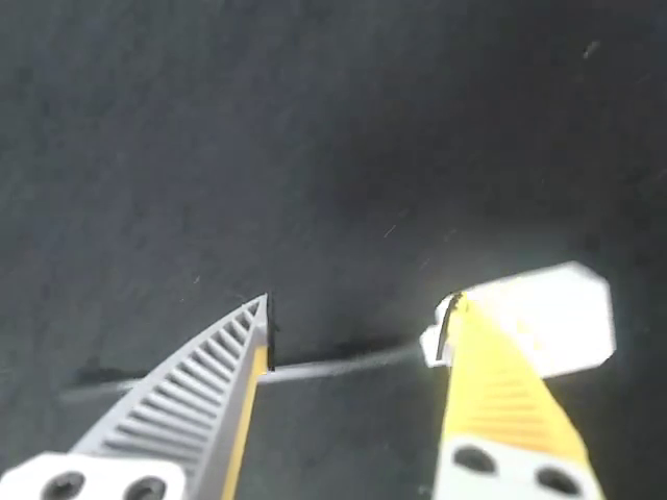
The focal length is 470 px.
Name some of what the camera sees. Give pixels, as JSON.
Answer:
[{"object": "socket", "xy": [552, 314]}]

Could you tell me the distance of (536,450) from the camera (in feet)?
0.247

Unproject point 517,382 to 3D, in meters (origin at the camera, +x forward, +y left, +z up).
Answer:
(0.090, -0.037, -0.026)

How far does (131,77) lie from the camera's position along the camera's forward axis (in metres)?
0.145

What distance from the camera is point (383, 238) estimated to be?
0.157 m

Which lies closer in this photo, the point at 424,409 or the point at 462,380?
the point at 462,380

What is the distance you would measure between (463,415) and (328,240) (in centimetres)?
8.2

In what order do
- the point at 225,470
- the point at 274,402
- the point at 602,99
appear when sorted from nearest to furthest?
the point at 225,470, the point at 602,99, the point at 274,402

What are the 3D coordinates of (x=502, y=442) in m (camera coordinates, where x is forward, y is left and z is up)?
(0.078, -0.030, -0.033)

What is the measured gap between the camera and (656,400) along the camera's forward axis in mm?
173

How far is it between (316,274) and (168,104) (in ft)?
0.234

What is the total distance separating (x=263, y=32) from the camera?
143 mm

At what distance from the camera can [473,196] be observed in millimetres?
154

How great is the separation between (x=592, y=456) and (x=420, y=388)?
7.2 centimetres

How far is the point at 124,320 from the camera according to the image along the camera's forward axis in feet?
0.536

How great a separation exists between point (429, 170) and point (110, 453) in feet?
0.384

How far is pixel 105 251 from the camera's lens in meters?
0.158

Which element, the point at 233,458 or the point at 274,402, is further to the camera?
the point at 274,402
